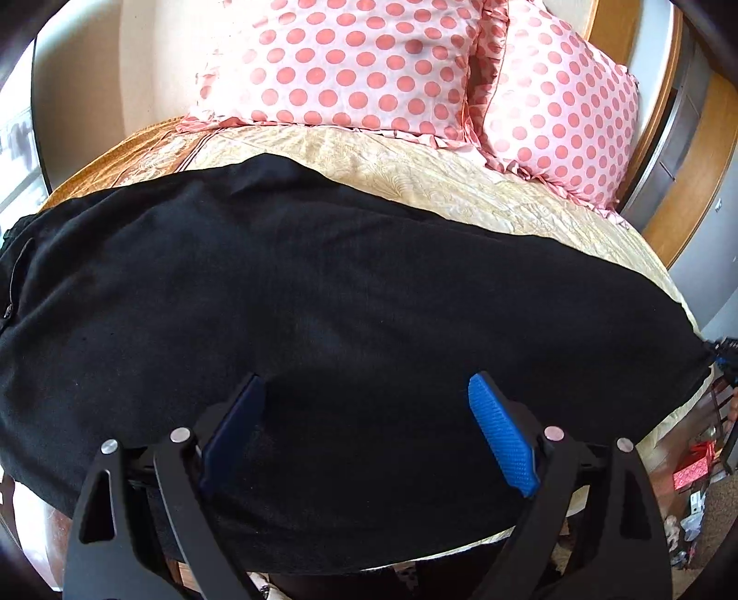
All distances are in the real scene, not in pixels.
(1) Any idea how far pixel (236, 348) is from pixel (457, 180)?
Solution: 13 inches
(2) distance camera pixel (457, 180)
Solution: 13 inches
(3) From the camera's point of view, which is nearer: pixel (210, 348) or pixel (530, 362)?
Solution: pixel (210, 348)
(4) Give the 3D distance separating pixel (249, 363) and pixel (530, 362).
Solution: 7 inches
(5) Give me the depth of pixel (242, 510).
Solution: 4 inches
